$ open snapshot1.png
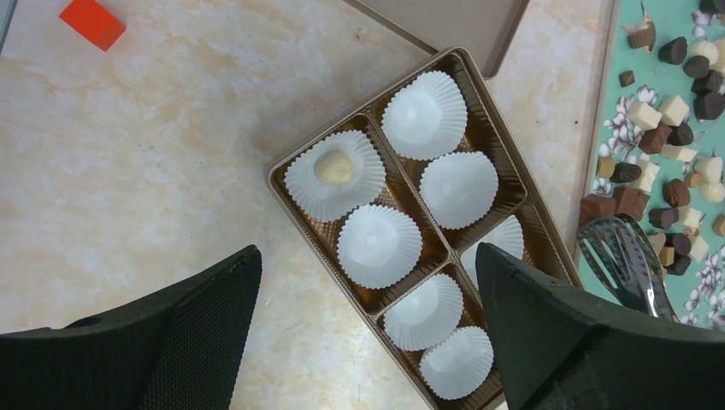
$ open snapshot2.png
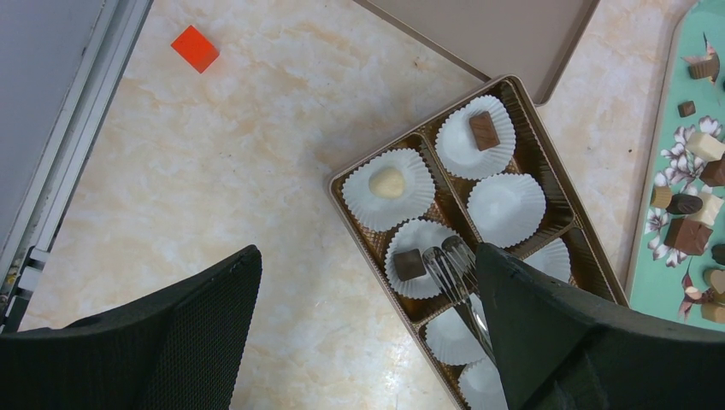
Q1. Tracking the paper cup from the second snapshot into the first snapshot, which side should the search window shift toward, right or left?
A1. left

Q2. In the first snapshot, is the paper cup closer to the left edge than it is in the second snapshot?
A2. yes

